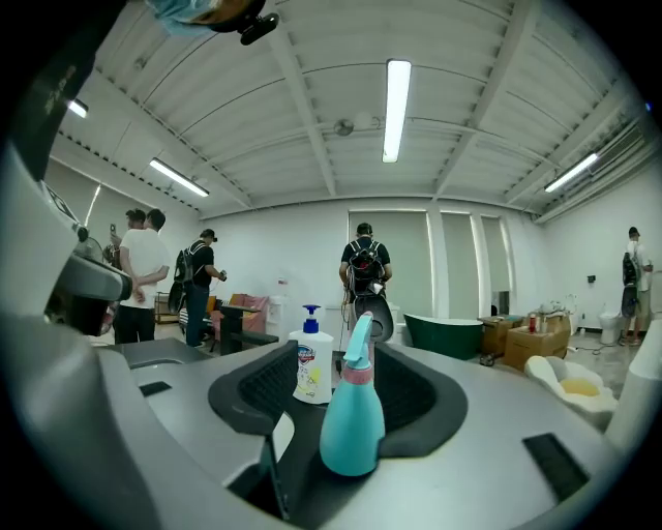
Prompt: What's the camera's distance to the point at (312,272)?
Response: 9.5 ft

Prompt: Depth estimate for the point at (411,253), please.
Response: 9.2 ft

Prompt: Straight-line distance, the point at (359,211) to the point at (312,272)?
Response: 5.1 ft

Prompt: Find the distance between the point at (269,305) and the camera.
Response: 8.1 ft

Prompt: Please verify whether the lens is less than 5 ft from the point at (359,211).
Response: No

